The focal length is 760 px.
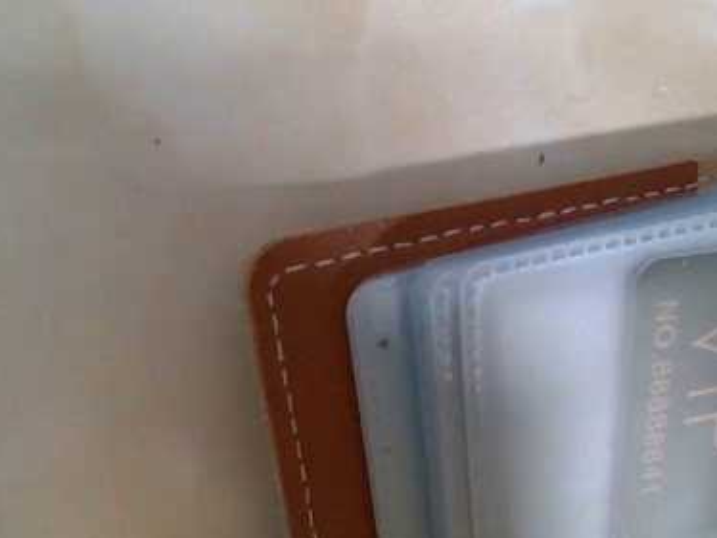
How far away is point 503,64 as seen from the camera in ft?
0.28

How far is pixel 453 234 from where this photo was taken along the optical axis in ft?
0.27

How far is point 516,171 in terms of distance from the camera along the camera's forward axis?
0.09 metres

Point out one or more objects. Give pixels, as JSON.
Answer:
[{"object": "clear sleeves", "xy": [545, 450]}]

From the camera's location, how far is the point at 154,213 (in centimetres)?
8.0

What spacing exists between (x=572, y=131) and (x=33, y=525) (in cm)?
7.7

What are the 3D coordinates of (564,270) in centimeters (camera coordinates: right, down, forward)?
(2.2, 0.0, 8.0)

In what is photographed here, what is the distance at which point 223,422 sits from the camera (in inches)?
3.42

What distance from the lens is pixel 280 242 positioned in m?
0.08

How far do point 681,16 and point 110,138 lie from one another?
67mm

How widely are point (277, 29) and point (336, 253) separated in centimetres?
2.3

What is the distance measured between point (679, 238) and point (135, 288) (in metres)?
0.06

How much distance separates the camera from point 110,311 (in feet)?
0.27

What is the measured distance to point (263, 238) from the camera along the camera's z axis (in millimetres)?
83

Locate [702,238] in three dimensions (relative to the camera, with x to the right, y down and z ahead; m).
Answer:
(0.038, -0.003, 0.083)
